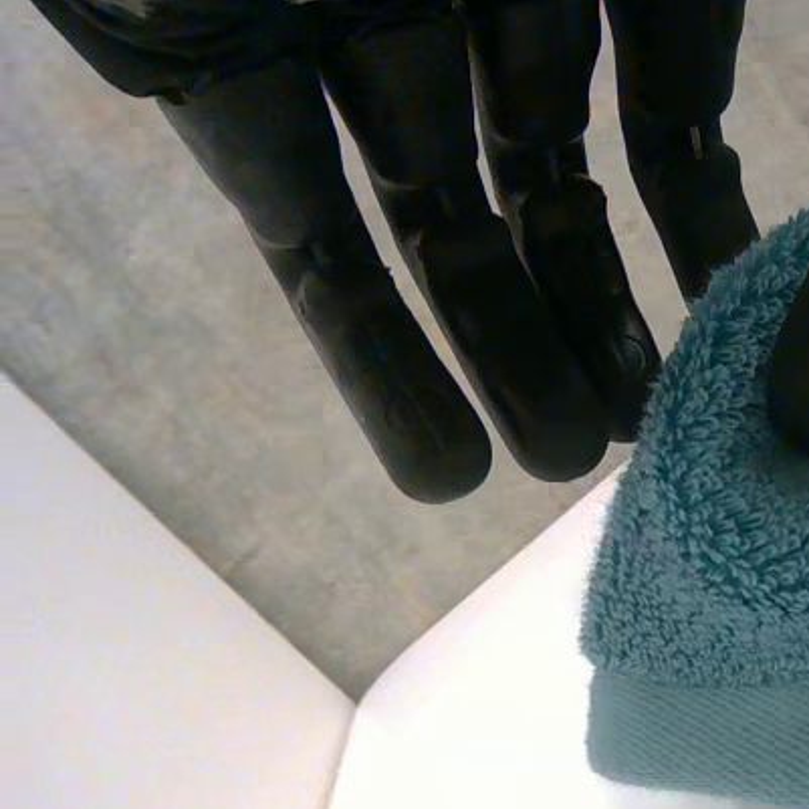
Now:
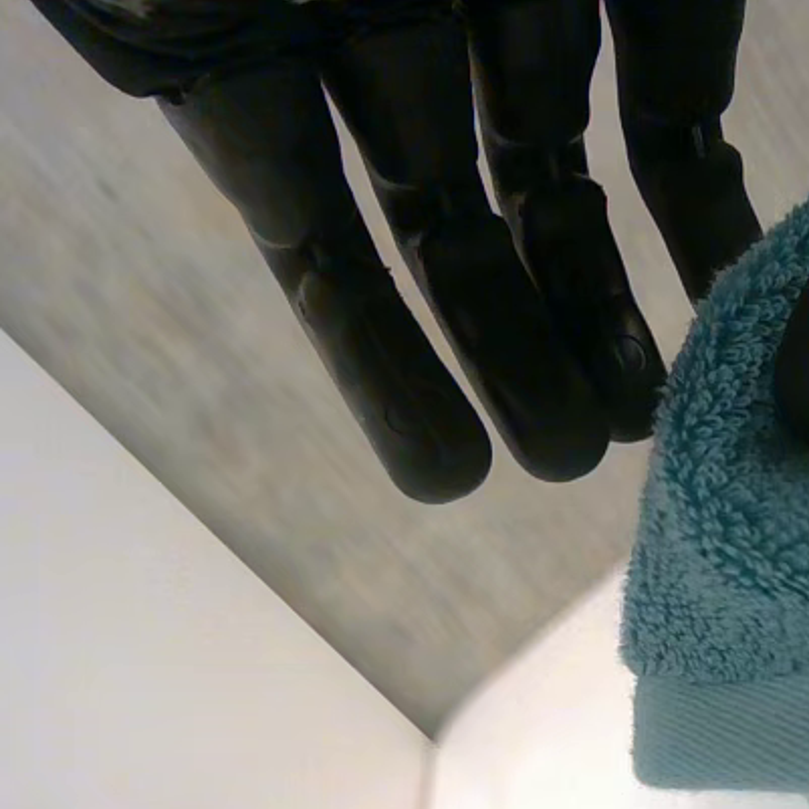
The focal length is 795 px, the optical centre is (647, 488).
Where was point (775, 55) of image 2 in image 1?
out of view
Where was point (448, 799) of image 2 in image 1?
[361, 758]
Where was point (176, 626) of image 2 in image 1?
[48, 562]
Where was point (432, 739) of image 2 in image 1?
[353, 698]
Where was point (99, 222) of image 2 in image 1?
out of view
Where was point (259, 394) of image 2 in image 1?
[162, 324]
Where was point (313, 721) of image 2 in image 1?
[211, 672]
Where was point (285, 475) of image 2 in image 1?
[192, 413]
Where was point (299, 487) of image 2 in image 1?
[208, 427]
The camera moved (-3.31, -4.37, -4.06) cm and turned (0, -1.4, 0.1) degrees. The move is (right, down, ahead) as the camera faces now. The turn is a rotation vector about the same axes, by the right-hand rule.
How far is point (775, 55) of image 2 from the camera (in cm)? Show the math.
In image 1: out of view, so can't triangulate
Depth ≈ 64.3 cm
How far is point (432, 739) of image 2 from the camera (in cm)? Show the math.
In image 1: (353, 698)
Lens distortion: small
Corrected for the turn = (353, 698) rotated by (0, 1.4, -0.1) degrees = (375, 697)
Parallax in x = 375 - 432 = -57 px
Pixels from centre = 375 - 647 = -272 px
Depth = (focal length · move right - pixels from centre · move ahead) / parallax = (795 · (-3.31) - (-272) · (-4.06)) / (-57) = (-2631.45 - 1104.32) / (-57) = -3735.77 / (-57) = 65.5 cm
